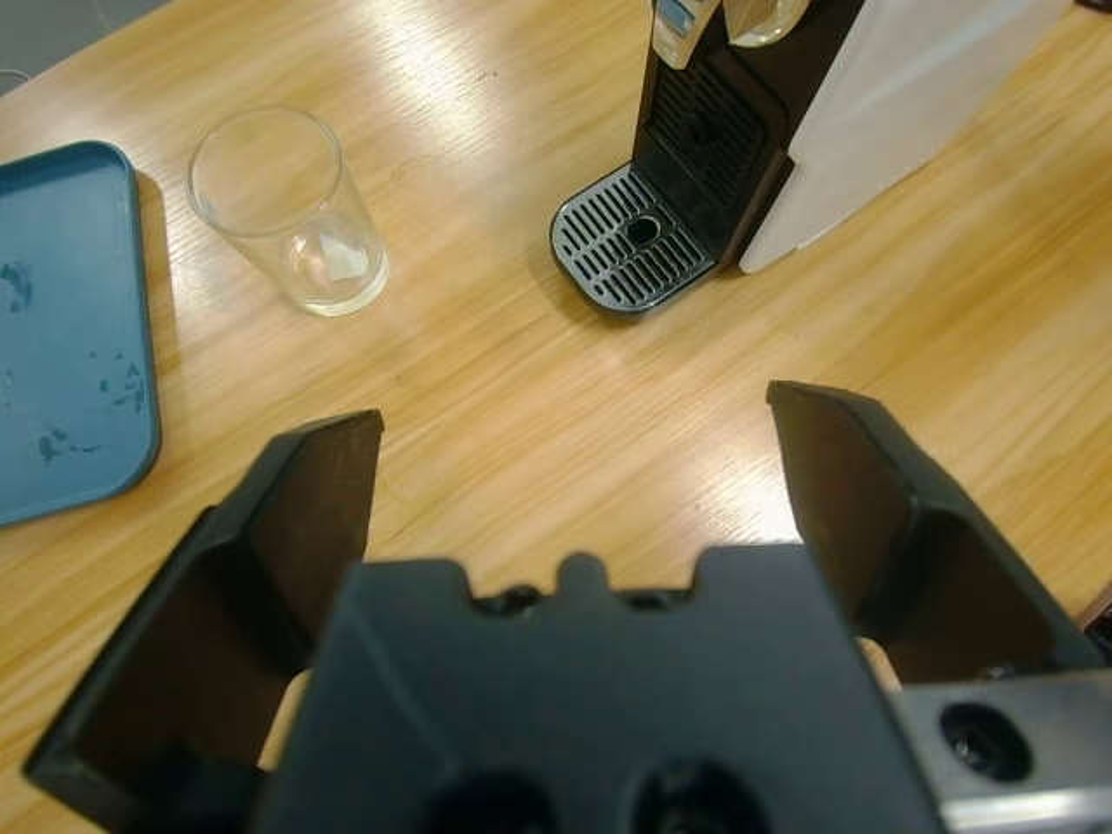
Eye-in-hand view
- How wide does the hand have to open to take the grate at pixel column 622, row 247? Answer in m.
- About 0.070 m.
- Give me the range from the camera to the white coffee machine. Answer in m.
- About 0.219 m.
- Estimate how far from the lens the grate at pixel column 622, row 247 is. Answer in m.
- About 0.299 m.
